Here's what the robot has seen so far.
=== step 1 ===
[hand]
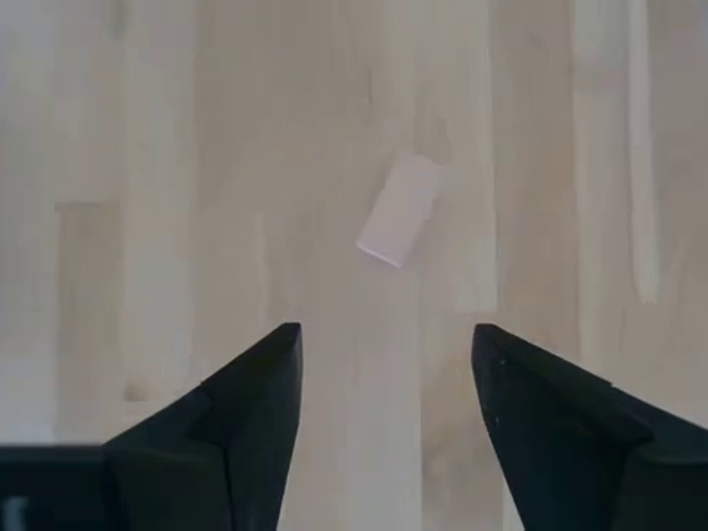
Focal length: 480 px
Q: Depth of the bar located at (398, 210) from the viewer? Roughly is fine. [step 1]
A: About 12 inches
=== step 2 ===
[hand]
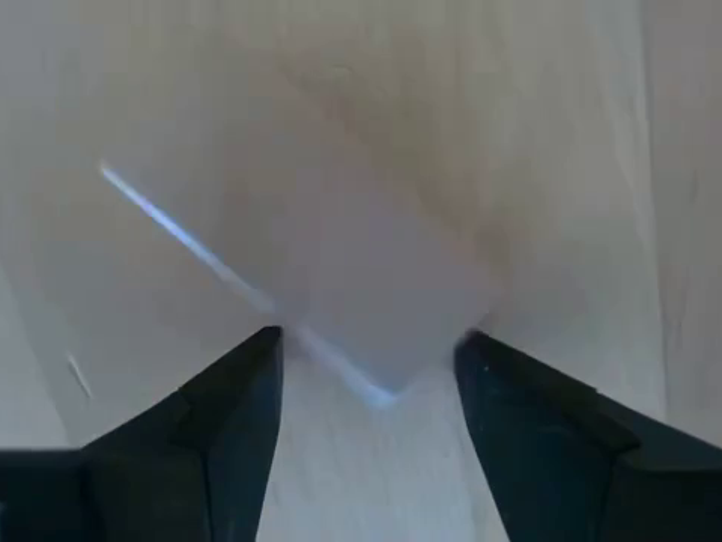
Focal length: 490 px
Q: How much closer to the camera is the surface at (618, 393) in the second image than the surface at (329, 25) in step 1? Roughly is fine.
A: 7 inches
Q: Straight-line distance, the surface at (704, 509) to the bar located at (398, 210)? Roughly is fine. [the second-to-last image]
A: About 10 inches
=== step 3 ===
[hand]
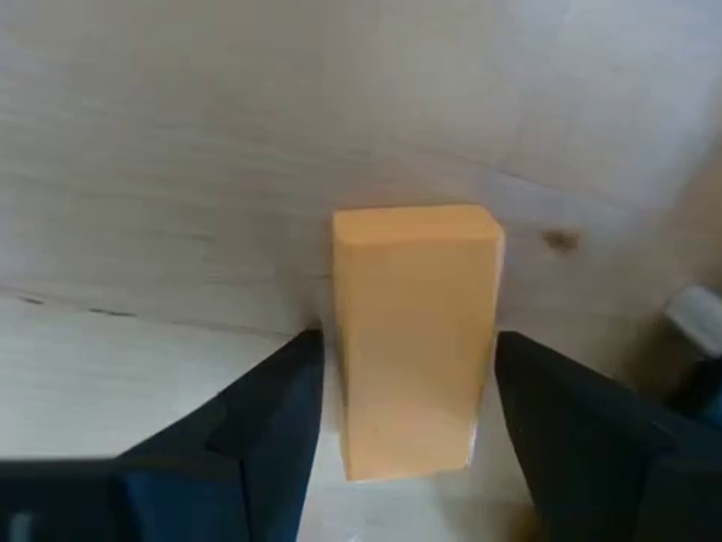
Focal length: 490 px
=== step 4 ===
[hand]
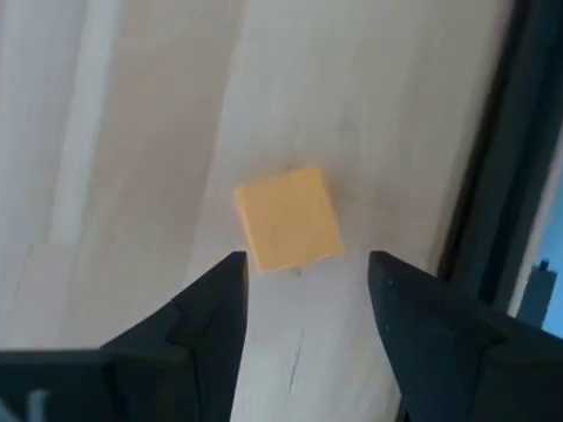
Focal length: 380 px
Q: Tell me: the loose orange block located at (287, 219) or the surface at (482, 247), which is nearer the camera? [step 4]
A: The loose orange block located at (287, 219)
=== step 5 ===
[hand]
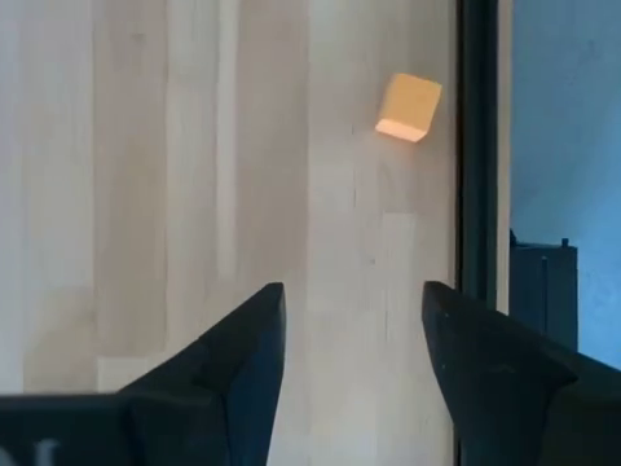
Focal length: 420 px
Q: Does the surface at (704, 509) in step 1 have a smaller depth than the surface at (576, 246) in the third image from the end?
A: Yep
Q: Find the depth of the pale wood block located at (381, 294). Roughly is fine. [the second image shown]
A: About 4 inches
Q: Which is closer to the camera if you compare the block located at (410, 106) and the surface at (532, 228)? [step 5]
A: The block located at (410, 106)
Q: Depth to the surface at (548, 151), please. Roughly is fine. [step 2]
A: About 4 inches
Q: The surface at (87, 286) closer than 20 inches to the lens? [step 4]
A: Yep
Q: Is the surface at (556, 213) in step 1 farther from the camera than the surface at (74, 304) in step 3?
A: Yep
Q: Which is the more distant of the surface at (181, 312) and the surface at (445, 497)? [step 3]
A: The surface at (445, 497)
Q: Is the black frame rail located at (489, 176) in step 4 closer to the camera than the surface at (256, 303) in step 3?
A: Nope
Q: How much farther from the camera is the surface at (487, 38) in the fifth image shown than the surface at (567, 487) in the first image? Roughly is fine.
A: 8 inches
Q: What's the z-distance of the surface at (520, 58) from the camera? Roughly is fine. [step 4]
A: About 6 inches
